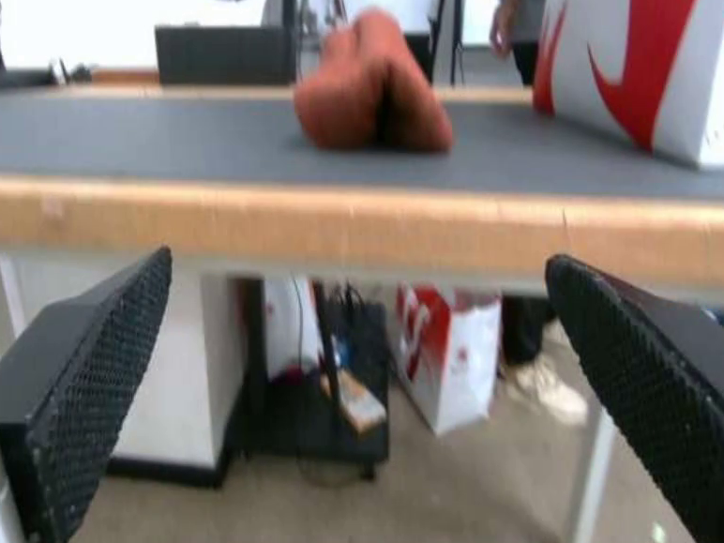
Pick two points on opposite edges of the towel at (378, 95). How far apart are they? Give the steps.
Real span ≈ 9.4 cm
Edges: (306, 135), (422, 71)
Span in the image = √((422 - 306)² + (135 - 71)²) = 132 px
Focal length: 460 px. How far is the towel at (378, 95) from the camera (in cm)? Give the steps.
Distance from the camera = focal length × real span / span in the image = 460 × 9.4 / 132 = 32.8 cm
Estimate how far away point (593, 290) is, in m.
0.11
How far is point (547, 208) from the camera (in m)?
0.22
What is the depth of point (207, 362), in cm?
106.0
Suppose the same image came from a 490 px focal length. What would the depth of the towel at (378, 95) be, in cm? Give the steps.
Distance from the camera = focal length × real span / span in the image = 490 × 9.4 / 132 = 34.9 cm
